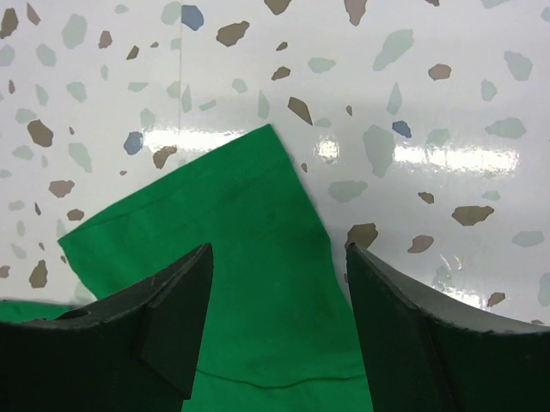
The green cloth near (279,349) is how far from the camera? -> 20.8 cm
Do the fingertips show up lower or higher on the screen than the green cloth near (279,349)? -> higher
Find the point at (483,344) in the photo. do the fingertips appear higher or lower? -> higher
